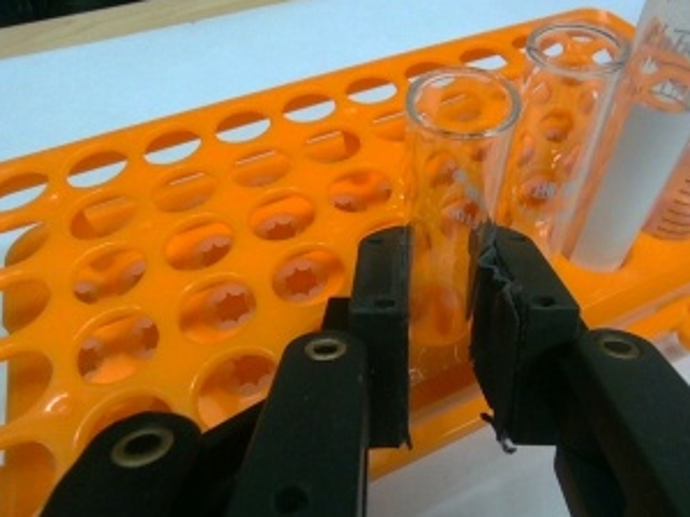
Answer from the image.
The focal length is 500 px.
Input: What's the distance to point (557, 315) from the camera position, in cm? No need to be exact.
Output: 7 cm.
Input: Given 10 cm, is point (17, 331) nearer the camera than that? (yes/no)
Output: No.
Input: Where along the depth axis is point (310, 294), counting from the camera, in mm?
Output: 129 mm.
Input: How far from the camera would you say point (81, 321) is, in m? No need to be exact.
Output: 0.12 m.
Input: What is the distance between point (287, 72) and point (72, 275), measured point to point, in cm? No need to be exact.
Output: 18 cm.
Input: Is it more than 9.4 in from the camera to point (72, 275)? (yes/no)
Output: No.
